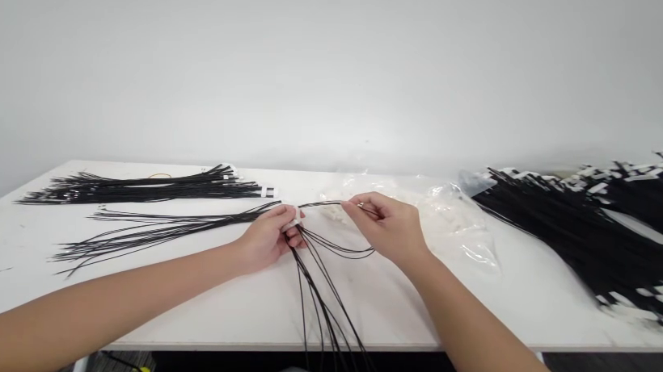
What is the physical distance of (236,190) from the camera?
0.465 meters

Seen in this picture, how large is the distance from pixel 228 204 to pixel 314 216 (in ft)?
0.495

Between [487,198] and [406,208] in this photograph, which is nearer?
[406,208]

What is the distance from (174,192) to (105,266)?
17.9cm

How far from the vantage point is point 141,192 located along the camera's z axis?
415 millimetres

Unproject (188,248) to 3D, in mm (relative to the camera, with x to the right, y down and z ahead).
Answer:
(-196, 115, 340)

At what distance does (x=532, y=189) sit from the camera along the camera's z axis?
59.9 centimetres

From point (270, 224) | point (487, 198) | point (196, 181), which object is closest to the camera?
point (270, 224)

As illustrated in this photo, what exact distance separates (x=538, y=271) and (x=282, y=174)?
43.5cm

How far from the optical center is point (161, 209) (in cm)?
39.1

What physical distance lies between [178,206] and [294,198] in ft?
0.658

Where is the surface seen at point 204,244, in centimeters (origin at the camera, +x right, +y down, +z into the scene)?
(-17.9, 10.9, 35.2)

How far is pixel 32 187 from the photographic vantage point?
37.7cm

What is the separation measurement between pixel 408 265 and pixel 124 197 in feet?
1.490

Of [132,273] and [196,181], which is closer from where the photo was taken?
[132,273]

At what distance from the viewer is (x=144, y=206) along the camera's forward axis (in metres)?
0.390

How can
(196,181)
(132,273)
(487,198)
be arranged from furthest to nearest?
1. (487,198)
2. (196,181)
3. (132,273)

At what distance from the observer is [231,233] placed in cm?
37.8

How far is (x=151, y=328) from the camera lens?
0.819ft

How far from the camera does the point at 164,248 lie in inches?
13.03

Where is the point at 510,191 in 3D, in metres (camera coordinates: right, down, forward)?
(0.353, 0.008, 0.592)

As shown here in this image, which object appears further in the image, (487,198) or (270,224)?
(487,198)

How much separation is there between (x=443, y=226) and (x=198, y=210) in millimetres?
404
